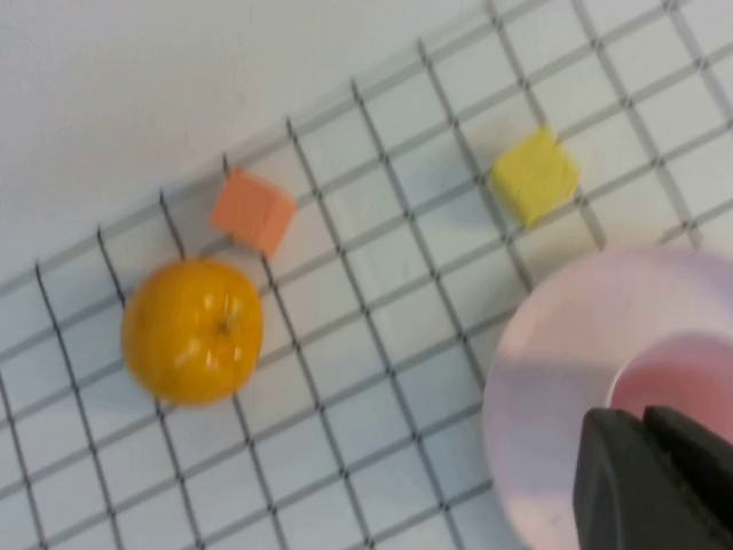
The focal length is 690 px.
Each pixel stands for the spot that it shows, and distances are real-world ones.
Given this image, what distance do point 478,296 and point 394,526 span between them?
0.153 metres

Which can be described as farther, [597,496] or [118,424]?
[118,424]

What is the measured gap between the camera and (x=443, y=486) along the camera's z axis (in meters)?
0.429

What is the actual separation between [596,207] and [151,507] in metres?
0.343

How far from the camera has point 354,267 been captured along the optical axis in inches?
18.16

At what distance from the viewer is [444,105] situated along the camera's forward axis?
0.465 m

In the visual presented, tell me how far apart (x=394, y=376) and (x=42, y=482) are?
249 millimetres

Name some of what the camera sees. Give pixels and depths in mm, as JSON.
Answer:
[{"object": "plate", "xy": [550, 367], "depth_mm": 408}]

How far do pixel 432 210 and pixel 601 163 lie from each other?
0.356 ft

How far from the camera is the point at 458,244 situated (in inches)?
17.81

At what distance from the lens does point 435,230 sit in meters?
0.456

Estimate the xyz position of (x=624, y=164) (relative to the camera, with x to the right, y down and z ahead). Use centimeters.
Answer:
(15.8, -7.3, 43.3)

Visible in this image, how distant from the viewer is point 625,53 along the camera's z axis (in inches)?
17.44

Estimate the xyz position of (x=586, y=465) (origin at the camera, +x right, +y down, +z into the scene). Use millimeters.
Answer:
(35, 29, 112)

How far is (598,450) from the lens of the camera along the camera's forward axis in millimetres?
105

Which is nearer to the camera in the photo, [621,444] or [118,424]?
[621,444]

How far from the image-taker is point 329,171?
0.472 metres
